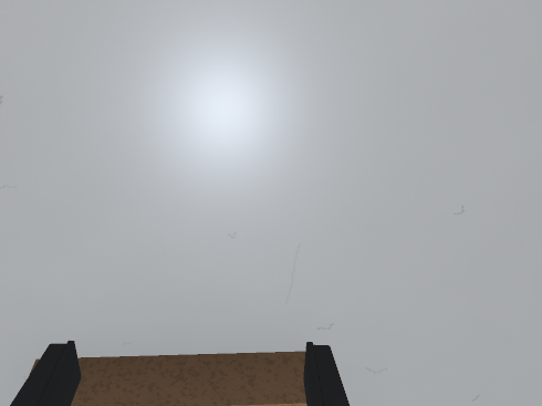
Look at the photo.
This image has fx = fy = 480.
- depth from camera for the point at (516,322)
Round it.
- Close to 20 cm.
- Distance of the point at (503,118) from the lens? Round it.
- Estimated at 16 cm.
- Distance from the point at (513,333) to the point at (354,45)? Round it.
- Estimated: 14 cm.
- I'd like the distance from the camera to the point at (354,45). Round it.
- Roughly 14 cm from the viewpoint.
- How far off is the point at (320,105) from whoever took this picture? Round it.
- About 15 cm from the camera.
